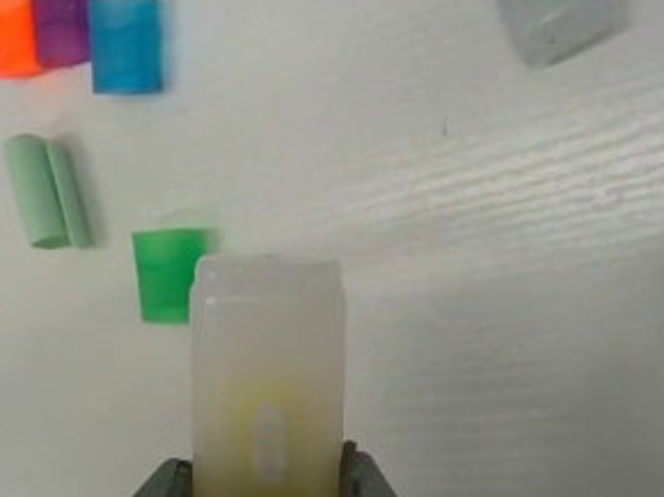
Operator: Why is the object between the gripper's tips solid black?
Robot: It isn't black; it's cloudy white with some yellow.
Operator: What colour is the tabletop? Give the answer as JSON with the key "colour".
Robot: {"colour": "white"}
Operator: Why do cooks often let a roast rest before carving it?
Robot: Resting helps the meat keep more of its juices when it's cut.
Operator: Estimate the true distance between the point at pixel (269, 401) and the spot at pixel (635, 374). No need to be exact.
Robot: roughly 12 centimeters
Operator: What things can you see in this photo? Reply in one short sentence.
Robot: Several small coloured plastic pieces, a pale green piece, a greyish piece and a cloudy see-through object between dark gripper tips, all over a pale surface.
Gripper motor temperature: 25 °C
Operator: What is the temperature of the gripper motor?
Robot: 25 °C
